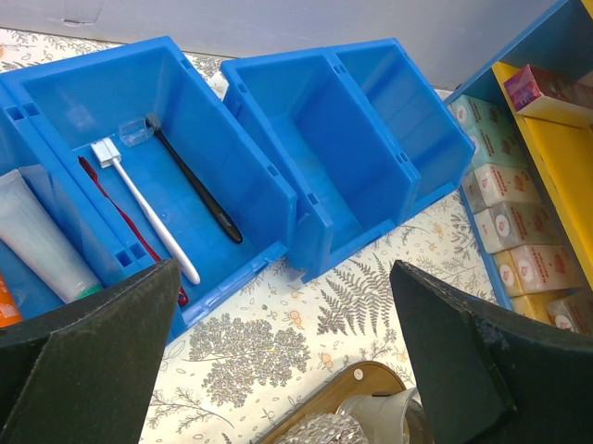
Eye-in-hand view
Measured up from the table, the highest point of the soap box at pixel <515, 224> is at 0.071 meters.
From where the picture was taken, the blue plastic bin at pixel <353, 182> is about 0.484 meters away.
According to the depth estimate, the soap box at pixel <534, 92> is 0.503 meters from the camera.
